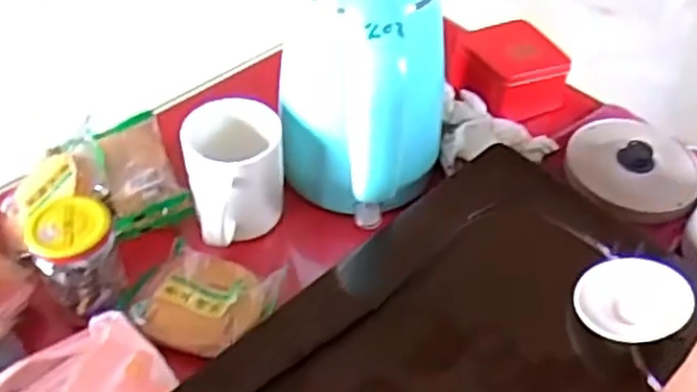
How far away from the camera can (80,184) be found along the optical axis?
64.2 cm

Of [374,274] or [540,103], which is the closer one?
[374,274]

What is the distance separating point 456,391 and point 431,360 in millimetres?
29

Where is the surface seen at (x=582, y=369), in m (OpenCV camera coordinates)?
(0.177, 0.131, 0.566)

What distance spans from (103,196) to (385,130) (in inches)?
9.59

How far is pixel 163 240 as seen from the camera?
70.9 centimetres

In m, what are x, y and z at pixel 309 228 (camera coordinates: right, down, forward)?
(-0.038, 0.032, 0.748)

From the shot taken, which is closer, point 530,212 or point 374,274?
point 374,274

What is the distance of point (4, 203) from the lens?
2.267 ft

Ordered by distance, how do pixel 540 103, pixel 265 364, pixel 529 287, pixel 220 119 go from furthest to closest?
pixel 540 103 > pixel 220 119 > pixel 529 287 > pixel 265 364

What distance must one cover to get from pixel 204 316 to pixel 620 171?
1.382ft

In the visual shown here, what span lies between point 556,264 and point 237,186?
27.3 centimetres

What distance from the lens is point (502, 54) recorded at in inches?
31.04

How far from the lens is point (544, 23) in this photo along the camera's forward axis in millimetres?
2365

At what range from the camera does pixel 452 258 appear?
61.2 centimetres

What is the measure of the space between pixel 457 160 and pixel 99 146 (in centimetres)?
34.1

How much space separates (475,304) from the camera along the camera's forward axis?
0.591m

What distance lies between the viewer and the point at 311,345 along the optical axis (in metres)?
0.556

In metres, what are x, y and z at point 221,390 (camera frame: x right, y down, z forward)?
(-0.088, 0.136, 0.533)

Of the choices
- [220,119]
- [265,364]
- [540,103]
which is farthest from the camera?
[540,103]

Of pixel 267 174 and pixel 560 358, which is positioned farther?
pixel 267 174

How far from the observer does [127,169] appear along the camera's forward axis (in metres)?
0.705

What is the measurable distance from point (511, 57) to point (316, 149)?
0.828 feet
